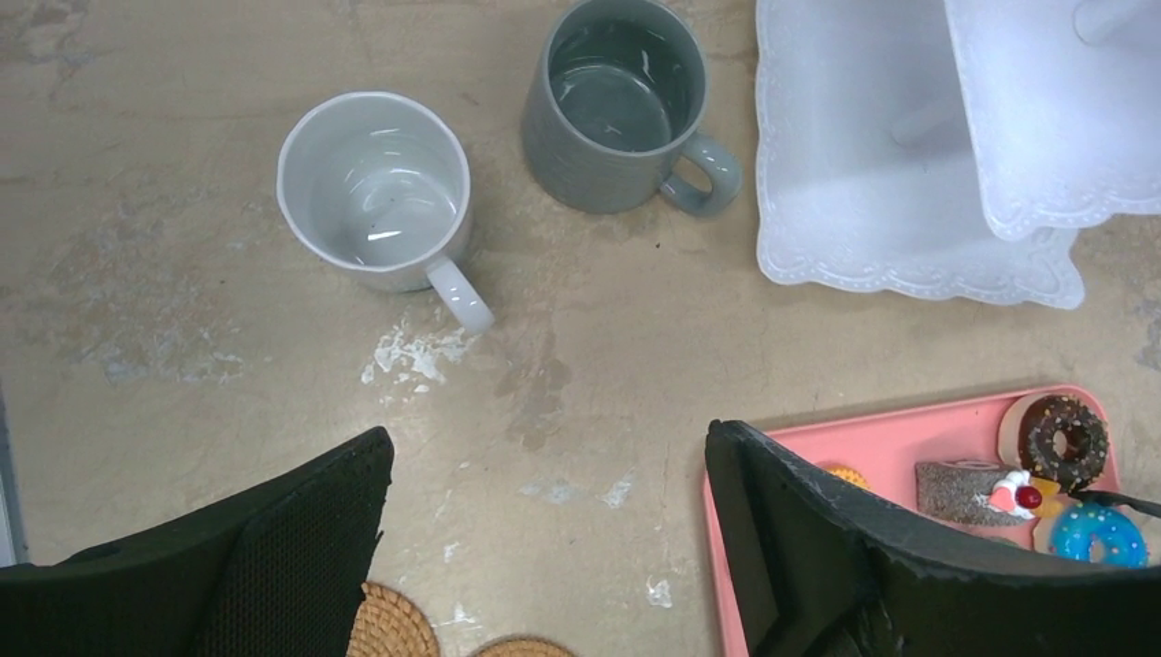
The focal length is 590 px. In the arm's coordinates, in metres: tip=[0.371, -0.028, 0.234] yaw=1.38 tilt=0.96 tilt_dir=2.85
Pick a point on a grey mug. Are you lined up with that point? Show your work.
Grey mug: pixel (615, 108)
Going straight down, the gripper lands at: (523, 417)
Gap right in the picture ≈ 0.053 m
Gap up in the picture ≈ 0.198 m
Picture right, in the arm's axes = (cos(yaw), sin(yaw)) = (cos(1.38), sin(1.38)) = (0.190, 0.982)
Picture up, in the arm's axes = (-sin(yaw), cos(yaw)) = (-0.982, 0.190)
Move = gap right × picture right + gap up × picture up = 0.053 × (0.190, 0.982) + 0.198 × (-0.982, 0.190) = (-0.184, 0.090) m
Target = tip + move = (0.371, -0.028) + (-0.184, 0.090) = (0.187, 0.062) m
Length of the move = √((-0.184)² + 0.090²) = 0.205 m
Lined up (within 0.02 m)? 0.205 ≥ 0.02, so no
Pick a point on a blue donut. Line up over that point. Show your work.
Blue donut: pixel (1090, 526)
Going straight down, the gripper lands at: (523, 417)
Gap right in the picture ≈ 0.376 m
Gap up in the picture ≈ -0.069 m
Picture right, in the arm's axes = (cos(yaw), sin(yaw)) = (cos(1.38), sin(1.38)) = (0.190, 0.982)
Picture up, in the arm's axes = (-sin(yaw), cos(yaw)) = (-0.982, 0.190)
Move = gap right × picture right + gap up × picture up = 0.376 × (0.190, 0.982) + (-0.069) × (-0.982, 0.190) = (0.139, 0.356) m
Target = tip + move = (0.371, -0.028) + (0.139, 0.356) = (0.510, 0.328) m
Length of the move = √(0.139² + 0.356²) = 0.382 m
Already lined up (within 0.02 m)? 0.382 ≥ 0.02, so no
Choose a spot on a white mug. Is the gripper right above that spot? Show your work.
White mug: pixel (373, 185)
Going straight down, the gripper lands at: (523, 417)
Gap right in the picture ≈ -0.093 m
Gap up in the picture ≈ 0.137 m
Picture right, in the arm's axes = (cos(yaw), sin(yaw)) = (cos(1.38), sin(1.38)) = (0.190, 0.982)
Picture up, in the arm's axes = (-sin(yaw), cos(yaw)) = (-0.982, 0.190)
Move = gap right × picture right + gap up × picture up = -0.093 × (0.190, 0.982) + 0.137 × (-0.982, 0.190) = (-0.152, -0.065) m
Target = tip + move = (0.371, -0.028) + (-0.152, -0.065) = (0.219, -0.093) m
Length of the move = √((-0.152)² + (-0.065)²) = 0.165 m
Lined up (within 0.02 m)? 0.165 ≥ 0.02, so no
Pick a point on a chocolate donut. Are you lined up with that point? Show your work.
Chocolate donut: pixel (1053, 414)
Going straight down, the gripper lands at: (523, 417)
Gap right in the picture ≈ 0.350 m
Gap up in the picture ≈ 0.005 m
Picture right, in the arm's axes = (cos(yaw), sin(yaw)) = (cos(1.38), sin(1.38)) = (0.190, 0.982)
Picture up, in the arm's axes = (-sin(yaw), cos(yaw)) = (-0.982, 0.190)
Move = gap right × picture right + gap up × picture up = 0.350 × (0.190, 0.982) + 0.005 × (-0.982, 0.190) = (0.062, 0.345) m
Target = tip + move = (0.371, -0.028) + (0.062, 0.345) = (0.433, 0.317) m
Length of the move = √(0.062² + 0.345²) = 0.351 m
Lined up (within 0.02 m)? 0.351 ≥ 0.02, so no
